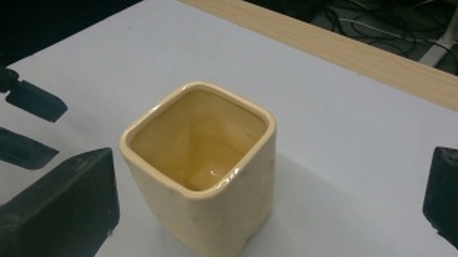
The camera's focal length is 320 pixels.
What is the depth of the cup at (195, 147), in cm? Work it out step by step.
Physical size: about 12.0 cm
Opposite edges: (155, 107), (265, 218)
Apparent size = sqrt((265 - 155)^2 + (218 - 107)^2) = 156 px
Depth = focal length * physical size / apparent size = 320 * 12.0 / 156 = 24.6 cm
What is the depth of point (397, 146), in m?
0.319
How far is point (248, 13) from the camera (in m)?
0.557
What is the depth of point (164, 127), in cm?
22.9
